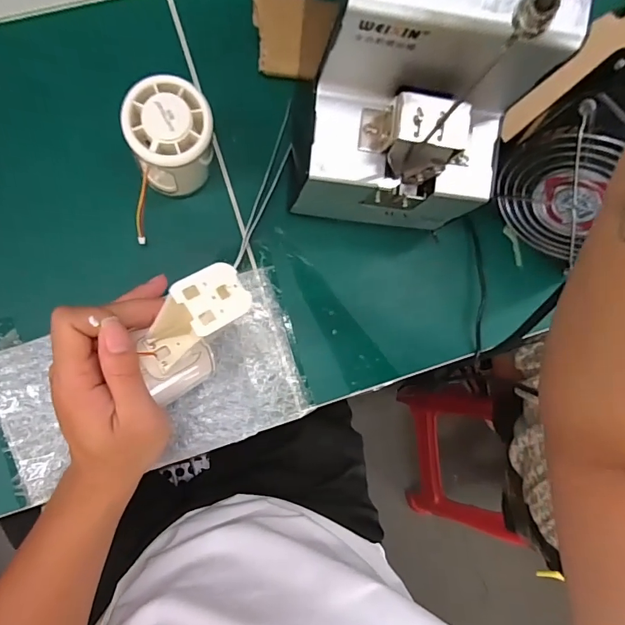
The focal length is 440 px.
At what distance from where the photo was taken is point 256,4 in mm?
378

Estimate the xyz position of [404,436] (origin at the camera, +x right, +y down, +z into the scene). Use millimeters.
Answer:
(213, 303, 1040)

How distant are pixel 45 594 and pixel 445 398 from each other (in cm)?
85.7

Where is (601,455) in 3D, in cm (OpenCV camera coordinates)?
(15.5, 8.0, 24.7)

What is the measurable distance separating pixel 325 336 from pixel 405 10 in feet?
0.666

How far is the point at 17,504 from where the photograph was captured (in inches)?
11.44

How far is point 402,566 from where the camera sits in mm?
807

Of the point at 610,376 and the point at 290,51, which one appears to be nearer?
the point at 610,376

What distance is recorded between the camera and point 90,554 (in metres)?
0.272

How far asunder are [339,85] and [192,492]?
1.509 feet

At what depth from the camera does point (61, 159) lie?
1.113 feet

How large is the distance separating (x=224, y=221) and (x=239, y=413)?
152 millimetres

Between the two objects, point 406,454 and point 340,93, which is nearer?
point 340,93

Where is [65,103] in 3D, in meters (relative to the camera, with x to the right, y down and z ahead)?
(-0.188, -0.152, 0.342)

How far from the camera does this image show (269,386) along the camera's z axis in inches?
13.55

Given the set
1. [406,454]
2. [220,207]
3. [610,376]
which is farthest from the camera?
[406,454]

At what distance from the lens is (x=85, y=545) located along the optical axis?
265 millimetres

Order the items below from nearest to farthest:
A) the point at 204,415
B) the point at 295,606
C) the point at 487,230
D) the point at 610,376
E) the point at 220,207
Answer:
1. the point at 610,376
2. the point at 295,606
3. the point at 204,415
4. the point at 220,207
5. the point at 487,230

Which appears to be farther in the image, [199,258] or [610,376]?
[199,258]

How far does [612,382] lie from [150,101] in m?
0.311

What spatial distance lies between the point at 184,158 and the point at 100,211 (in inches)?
3.57

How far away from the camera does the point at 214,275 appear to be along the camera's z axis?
0.665ft

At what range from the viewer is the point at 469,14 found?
0.798 feet
